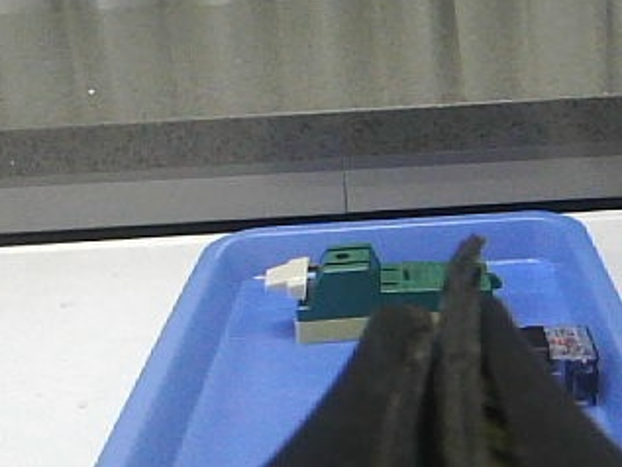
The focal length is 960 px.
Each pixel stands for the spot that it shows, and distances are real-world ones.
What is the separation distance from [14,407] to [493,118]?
1.278 ft

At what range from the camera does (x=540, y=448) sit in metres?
0.08

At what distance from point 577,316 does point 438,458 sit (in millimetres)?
514

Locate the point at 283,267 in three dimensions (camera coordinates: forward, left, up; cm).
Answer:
(61.0, 1.7, -2.1)

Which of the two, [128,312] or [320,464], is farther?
[128,312]

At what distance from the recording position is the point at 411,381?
0.10m

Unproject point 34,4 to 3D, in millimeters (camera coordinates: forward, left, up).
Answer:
(1356, 375, 314)

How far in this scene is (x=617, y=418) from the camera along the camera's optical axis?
47.4 centimetres

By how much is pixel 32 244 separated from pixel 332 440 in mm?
762

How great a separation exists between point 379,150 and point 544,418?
0.68m

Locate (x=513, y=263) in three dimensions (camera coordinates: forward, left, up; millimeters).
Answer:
(672, -142, -22)

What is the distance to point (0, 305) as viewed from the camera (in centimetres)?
70.6

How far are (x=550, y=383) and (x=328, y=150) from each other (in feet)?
2.21

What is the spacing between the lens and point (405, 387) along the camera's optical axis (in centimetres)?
9.7

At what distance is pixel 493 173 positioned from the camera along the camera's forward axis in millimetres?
759

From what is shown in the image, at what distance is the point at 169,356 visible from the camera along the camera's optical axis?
0.54 metres

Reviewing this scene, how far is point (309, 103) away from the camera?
775 millimetres

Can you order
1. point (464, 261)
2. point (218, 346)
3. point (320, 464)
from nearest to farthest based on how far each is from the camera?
point (320, 464) → point (464, 261) → point (218, 346)

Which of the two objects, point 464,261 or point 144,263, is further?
point 144,263

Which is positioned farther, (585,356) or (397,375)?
(585,356)

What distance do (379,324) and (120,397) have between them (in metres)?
0.48

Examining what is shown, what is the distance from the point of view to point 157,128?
2.512 ft

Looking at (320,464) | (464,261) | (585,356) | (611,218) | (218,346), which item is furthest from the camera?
(611,218)
